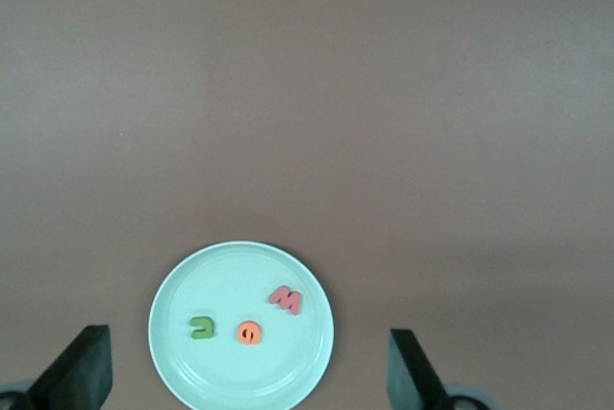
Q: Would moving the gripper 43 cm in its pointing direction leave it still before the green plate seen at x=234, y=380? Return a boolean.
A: false
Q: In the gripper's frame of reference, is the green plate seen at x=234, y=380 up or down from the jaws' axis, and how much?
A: down: 21.6 cm
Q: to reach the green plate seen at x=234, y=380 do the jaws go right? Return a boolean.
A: false
